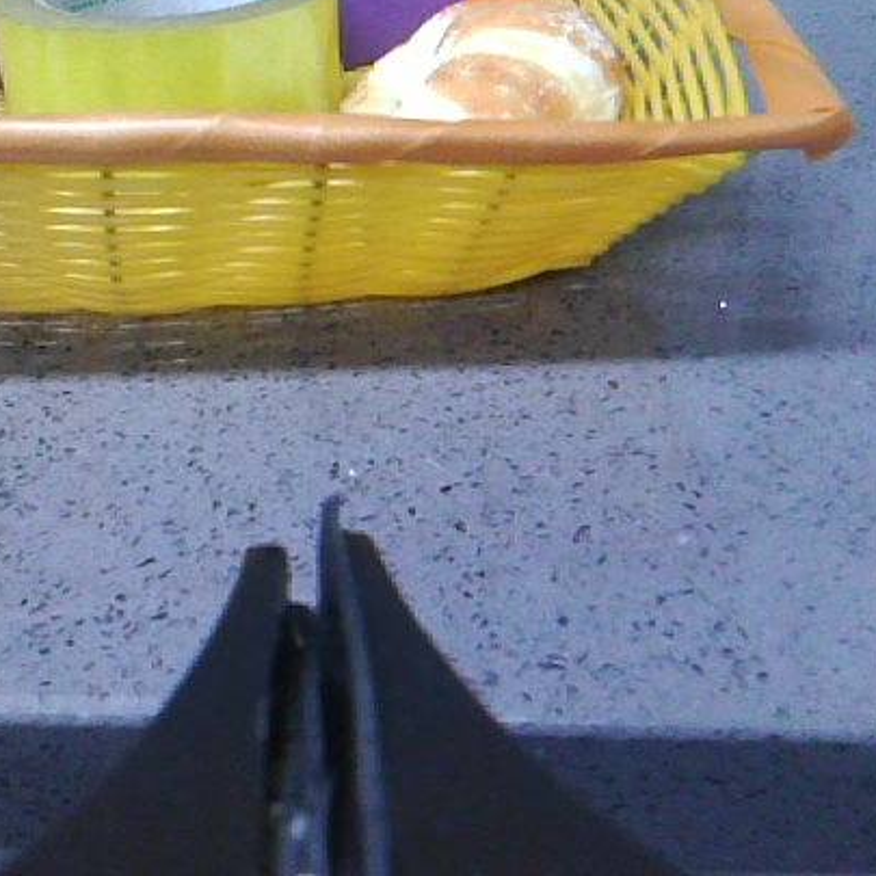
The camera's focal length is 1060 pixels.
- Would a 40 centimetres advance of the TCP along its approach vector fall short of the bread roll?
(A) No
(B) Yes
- (A)
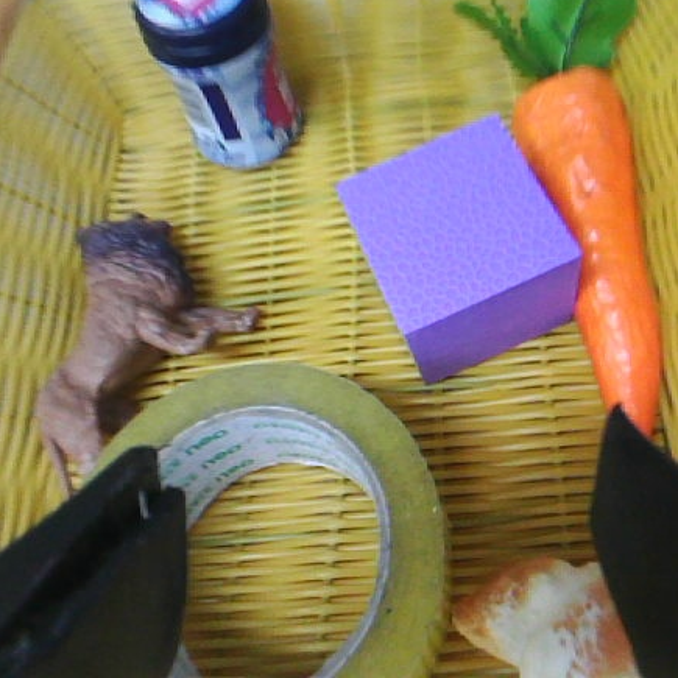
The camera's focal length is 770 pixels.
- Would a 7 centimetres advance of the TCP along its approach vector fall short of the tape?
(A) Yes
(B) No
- (A)
